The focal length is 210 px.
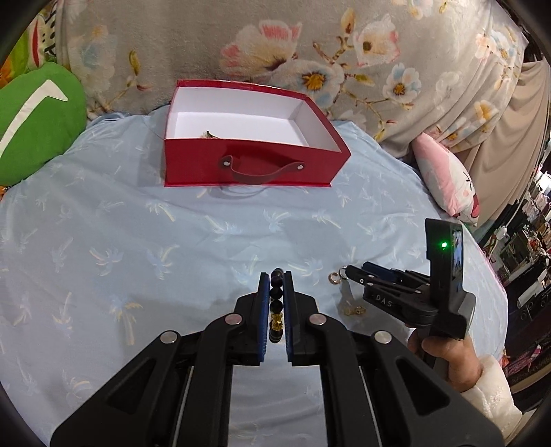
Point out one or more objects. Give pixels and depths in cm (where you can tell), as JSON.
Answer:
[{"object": "open red box", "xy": [255, 165], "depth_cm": 33.3}, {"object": "green cushion", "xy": [38, 120]}, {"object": "pink pillow", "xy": [444, 182], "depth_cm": 54.5}, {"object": "floral blanket", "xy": [310, 52], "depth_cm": 40.6}]

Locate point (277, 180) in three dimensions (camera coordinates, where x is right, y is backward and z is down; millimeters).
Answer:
(3, -381, -78)

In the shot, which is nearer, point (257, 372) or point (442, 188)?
point (257, 372)

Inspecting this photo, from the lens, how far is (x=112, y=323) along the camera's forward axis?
0.499 feet

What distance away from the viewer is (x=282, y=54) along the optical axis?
40.4 cm

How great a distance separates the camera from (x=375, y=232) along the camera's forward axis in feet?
1.228

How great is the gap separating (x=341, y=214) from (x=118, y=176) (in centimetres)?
41.0

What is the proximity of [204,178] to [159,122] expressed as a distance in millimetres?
233

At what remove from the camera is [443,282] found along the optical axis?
14.0cm

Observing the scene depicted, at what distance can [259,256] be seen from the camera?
269 millimetres

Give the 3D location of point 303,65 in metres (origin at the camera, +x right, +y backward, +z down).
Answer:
(0.073, -0.441, -0.415)

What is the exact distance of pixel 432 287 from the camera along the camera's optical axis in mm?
150

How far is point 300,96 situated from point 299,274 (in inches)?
17.77

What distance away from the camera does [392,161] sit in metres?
0.627

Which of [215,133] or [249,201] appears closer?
[249,201]

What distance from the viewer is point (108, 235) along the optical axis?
0.708 feet

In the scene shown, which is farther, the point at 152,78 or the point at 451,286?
the point at 152,78

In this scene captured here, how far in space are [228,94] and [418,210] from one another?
59.8 centimetres
